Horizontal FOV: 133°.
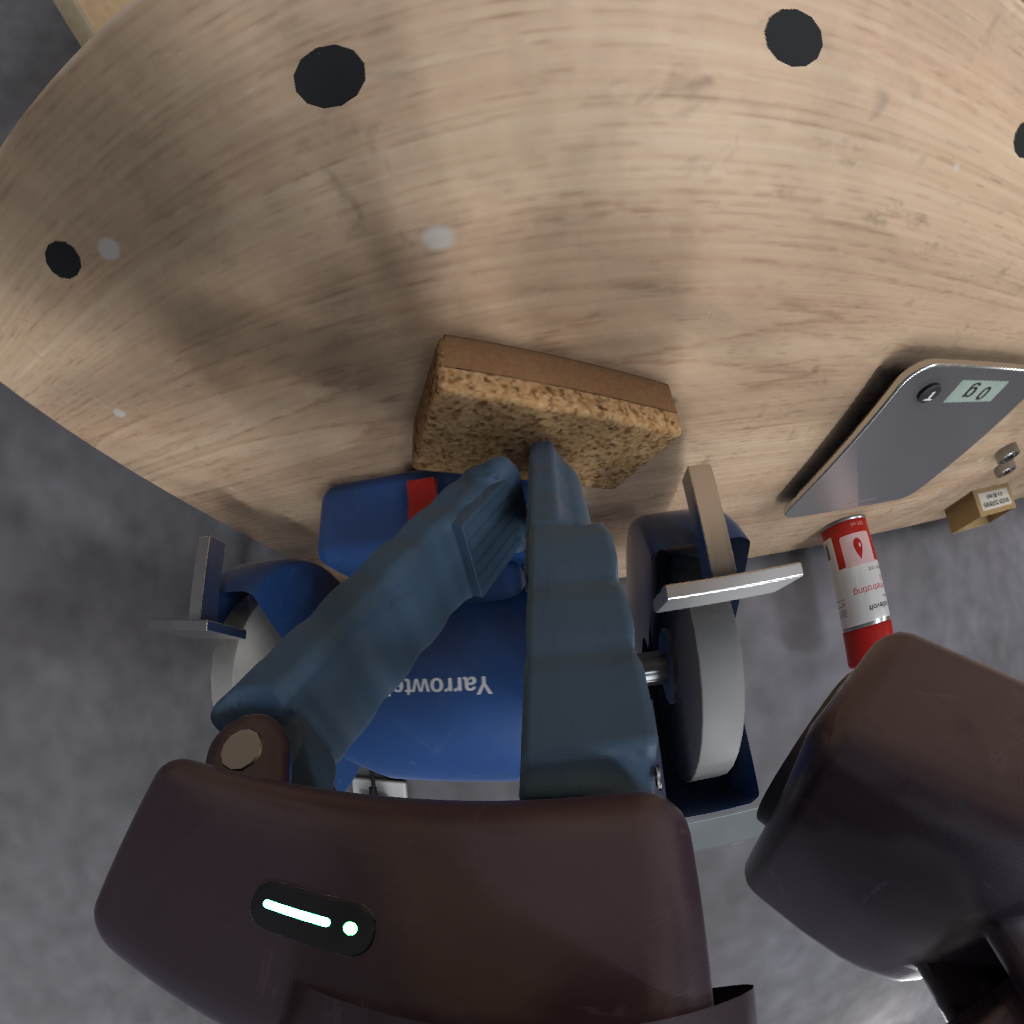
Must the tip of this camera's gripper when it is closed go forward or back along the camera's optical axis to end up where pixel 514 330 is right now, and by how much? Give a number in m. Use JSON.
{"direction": "back", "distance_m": 0.032}

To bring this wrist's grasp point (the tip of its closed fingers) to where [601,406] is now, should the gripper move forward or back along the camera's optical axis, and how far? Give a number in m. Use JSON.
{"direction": "back", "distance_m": 0.022}

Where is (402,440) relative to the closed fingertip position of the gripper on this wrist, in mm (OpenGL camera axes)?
(-68, 24, -34)

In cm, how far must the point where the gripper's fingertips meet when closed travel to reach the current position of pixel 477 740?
13.3

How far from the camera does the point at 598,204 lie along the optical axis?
110mm

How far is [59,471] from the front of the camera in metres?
0.332

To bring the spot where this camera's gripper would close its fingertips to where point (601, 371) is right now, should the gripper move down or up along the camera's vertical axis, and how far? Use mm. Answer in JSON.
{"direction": "up", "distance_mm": 46}

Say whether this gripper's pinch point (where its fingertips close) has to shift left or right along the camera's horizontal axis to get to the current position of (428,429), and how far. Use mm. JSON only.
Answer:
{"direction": "left", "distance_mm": 43}

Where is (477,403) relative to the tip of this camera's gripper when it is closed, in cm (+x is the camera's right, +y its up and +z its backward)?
(-2.2, 2.6, 3.6)

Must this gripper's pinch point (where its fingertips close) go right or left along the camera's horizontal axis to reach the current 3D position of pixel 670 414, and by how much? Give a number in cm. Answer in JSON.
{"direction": "right", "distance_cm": 6.1}

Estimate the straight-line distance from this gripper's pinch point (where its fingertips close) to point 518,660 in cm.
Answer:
8.9

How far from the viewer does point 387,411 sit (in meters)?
0.202

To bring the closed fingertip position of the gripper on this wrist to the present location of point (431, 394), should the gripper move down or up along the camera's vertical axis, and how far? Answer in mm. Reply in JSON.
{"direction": "up", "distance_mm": 30}

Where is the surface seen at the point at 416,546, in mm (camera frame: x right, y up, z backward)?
(-29, -10, -131)

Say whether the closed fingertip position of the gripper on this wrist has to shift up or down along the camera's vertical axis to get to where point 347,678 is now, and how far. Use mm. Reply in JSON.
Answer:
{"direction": "down", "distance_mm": 56}

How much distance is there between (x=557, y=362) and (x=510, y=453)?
0.147ft

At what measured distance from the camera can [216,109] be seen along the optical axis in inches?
2.42

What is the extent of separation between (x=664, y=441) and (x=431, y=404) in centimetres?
10.4

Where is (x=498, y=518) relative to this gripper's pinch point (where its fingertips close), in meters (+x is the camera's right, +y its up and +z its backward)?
(-0.015, -0.016, 0.034)

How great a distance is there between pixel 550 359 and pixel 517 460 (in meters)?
0.049
